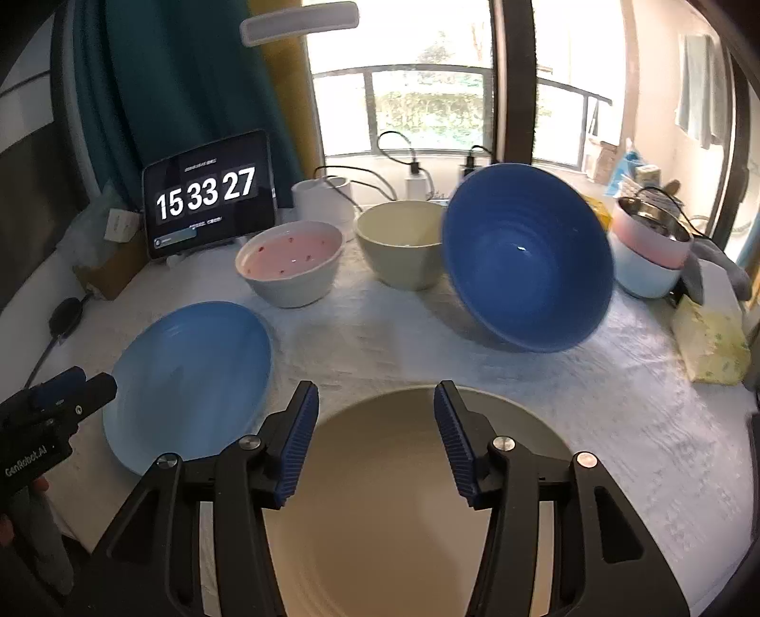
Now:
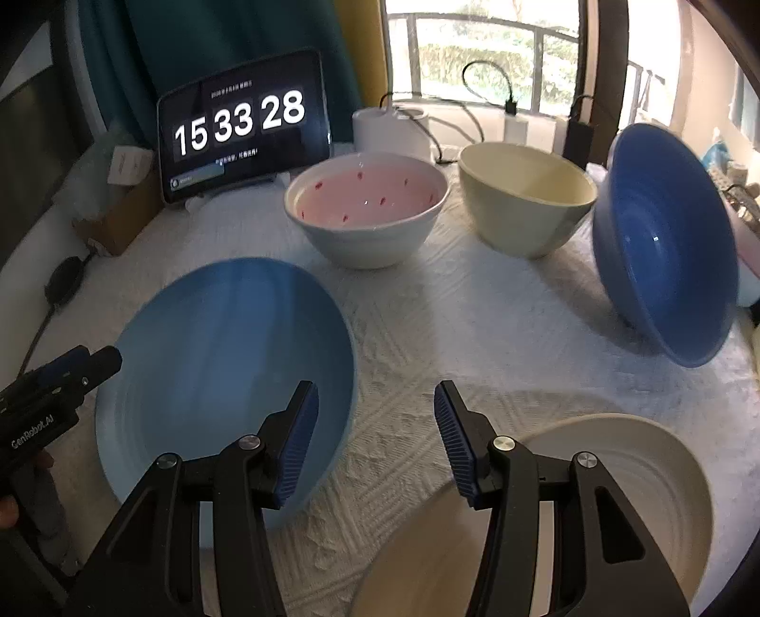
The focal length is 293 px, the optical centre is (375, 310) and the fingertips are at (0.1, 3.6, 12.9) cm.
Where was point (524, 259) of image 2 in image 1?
[411, 291]
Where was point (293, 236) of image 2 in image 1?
[245, 286]
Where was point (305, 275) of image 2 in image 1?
[251, 314]
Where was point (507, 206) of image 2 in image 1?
[382, 253]
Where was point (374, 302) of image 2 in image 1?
[295, 329]
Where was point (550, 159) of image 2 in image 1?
[438, 207]
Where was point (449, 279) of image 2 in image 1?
[349, 311]
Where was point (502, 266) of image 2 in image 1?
[392, 298]
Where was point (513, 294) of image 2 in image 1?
[396, 317]
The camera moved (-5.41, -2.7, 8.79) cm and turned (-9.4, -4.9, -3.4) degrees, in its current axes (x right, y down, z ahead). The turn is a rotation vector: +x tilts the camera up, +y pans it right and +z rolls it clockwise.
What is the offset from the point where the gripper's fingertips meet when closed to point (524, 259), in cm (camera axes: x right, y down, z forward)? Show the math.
In image 1: (411, 291)
Lens distortion: too large to triangulate
Depth by eye: about 21.8 cm
Right of the camera: about 12.3 cm
Down from the camera: about -4.2 cm
Offset = (right, down, depth) - fingertips = (12.3, -4.2, 21.8) - (0.1, 3.6, 12.9) = (12.2, -7.8, 8.9) cm
Would closing now pinch that exact spot? no
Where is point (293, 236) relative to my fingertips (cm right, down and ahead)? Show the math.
In image 1: (245, 286)
Lens distortion: too large to triangulate
Depth by eye: about 25.8 cm
Right of the camera: about -7.6 cm
Down from the camera: about -6.9 cm
Offset = (right, down, depth) - fingertips = (-7.6, -6.9, 25.8) - (0.1, 3.6, 12.9) = (-7.7, -10.5, 12.9) cm
Would closing now pinch that exact spot? no
